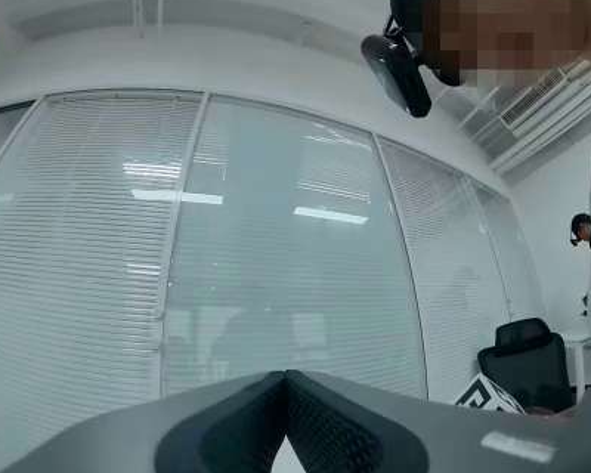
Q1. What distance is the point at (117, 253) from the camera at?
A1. Maybe 26.3 inches.

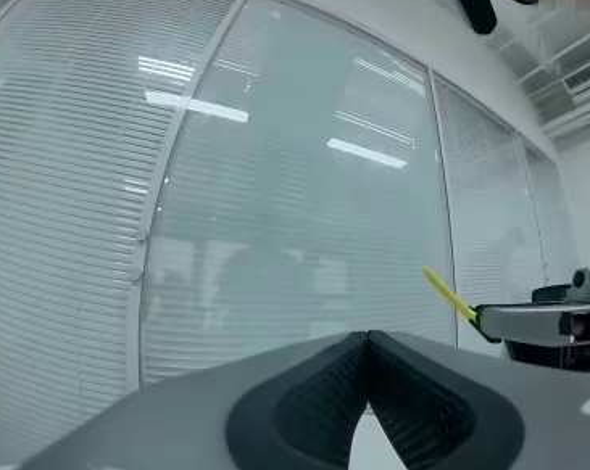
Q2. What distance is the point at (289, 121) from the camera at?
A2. Maybe 31.8 inches.

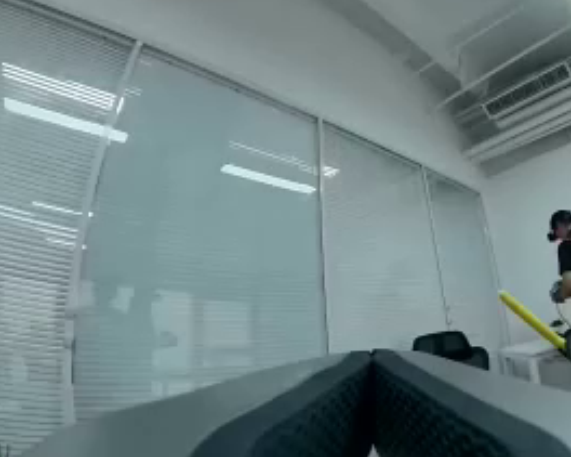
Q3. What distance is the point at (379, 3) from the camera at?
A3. Maybe 82.0 inches.

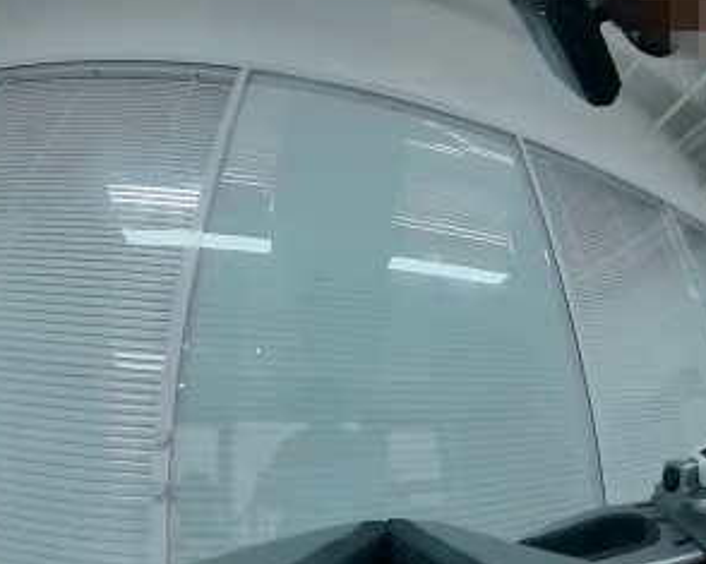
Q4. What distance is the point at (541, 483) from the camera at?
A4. Maybe 28.9 inches.

